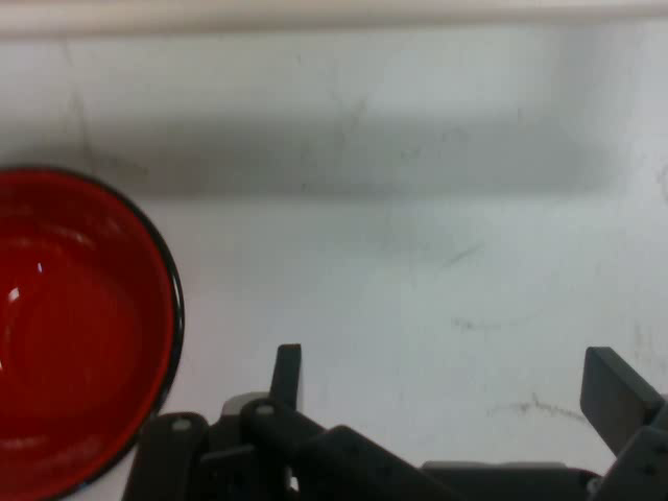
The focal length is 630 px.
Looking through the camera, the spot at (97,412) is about 0.30 m away.
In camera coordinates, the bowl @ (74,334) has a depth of 0.31 m.
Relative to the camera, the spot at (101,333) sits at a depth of 0.31 m.
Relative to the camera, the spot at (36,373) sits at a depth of 0.31 m.
